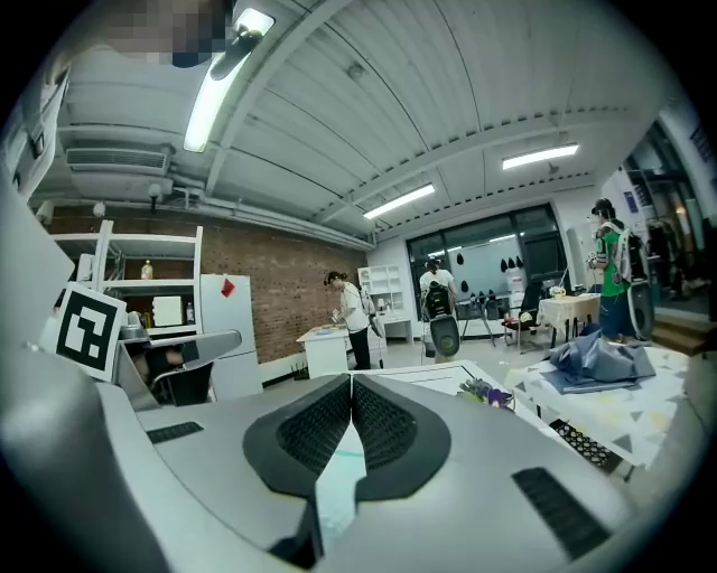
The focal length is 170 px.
So how far away from us is point [269, 280] in this picture? -> 2.48 m
Find the depth of point [505, 307]. -> 2.74 m
Point [409, 193] further away than point [306, 294]? -> nope
Point [233, 215] nearer to the lens than point [454, 222]? -> yep
I want to know how far point [380, 257] is from the camera. -> 4.35 m
How long would a straight line from point [306, 294] to point [409, 193] be? -> 2.37 m
Tell me how far it is between point [505, 307] and point [454, 222]. -> 2.15 m
